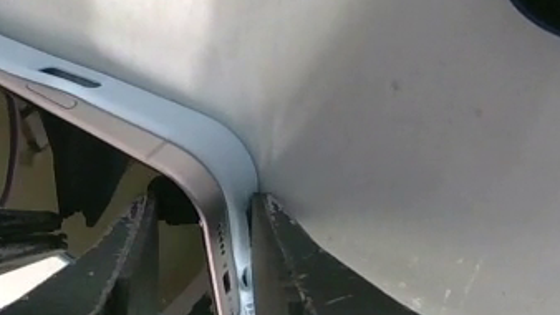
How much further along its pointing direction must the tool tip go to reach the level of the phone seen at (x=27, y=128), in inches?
The phone seen at (x=27, y=128) is 1.3 in ahead.
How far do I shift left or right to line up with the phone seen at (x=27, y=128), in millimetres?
Something like 51 mm to the left.
